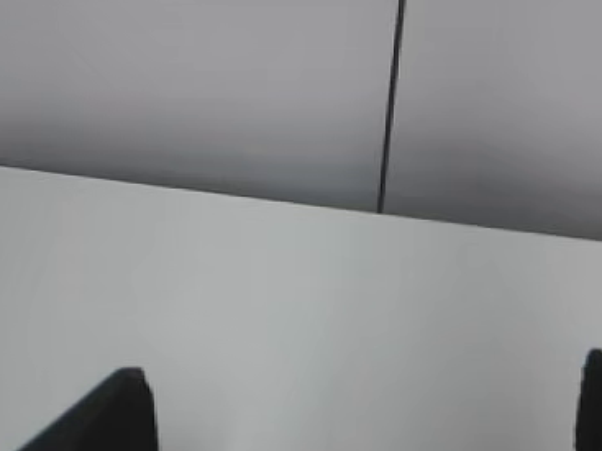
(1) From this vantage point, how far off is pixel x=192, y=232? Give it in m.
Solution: 0.483 m
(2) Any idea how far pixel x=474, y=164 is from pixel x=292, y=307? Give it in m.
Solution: 0.151 m
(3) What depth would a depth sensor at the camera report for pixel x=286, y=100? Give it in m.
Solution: 0.479 m
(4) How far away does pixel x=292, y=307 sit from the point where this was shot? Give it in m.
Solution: 0.452 m
